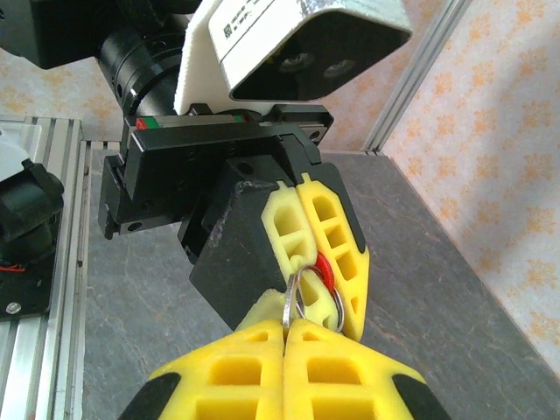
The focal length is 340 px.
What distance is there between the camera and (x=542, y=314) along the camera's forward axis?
599mm

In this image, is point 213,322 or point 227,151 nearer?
point 227,151

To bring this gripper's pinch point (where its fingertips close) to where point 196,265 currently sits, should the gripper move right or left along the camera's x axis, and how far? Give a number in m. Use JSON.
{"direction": "left", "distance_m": 0.036}

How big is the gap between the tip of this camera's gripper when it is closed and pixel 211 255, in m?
0.047

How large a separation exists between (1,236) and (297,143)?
1.310 feet

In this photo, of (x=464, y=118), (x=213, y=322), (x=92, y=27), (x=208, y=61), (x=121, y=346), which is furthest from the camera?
(x=464, y=118)

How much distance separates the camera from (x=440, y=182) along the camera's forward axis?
790mm

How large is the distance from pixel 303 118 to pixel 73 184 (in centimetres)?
54.1

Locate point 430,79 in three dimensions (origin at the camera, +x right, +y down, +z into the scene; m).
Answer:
(0.350, -0.305, 0.811)

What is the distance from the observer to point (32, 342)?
0.395 meters

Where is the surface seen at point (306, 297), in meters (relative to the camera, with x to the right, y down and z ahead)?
(0.008, 0.031, 0.119)

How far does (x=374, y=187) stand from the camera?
0.806 m

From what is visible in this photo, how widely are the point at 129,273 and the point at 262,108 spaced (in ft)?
1.382

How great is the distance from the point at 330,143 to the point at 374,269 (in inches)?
16.71

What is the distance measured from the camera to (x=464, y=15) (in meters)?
0.726

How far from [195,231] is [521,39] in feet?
2.443

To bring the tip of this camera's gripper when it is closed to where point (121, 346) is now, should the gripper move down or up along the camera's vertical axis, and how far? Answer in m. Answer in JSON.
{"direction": "down", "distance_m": 0.137}

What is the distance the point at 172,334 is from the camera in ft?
1.461

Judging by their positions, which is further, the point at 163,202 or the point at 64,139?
the point at 64,139

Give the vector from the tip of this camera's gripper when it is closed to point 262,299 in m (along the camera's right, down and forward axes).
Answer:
(-0.007, -0.006, 0.016)

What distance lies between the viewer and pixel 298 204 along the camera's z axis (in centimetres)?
12.5

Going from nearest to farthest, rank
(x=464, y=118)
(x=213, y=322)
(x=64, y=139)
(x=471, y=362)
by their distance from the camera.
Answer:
(x=213, y=322), (x=471, y=362), (x=64, y=139), (x=464, y=118)

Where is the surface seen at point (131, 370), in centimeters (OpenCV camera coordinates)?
(-18.1, 19.4, 40.3)

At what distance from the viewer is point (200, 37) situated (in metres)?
0.103

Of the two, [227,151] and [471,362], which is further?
[471,362]

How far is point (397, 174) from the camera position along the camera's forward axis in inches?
34.30

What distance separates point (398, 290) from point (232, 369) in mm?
586
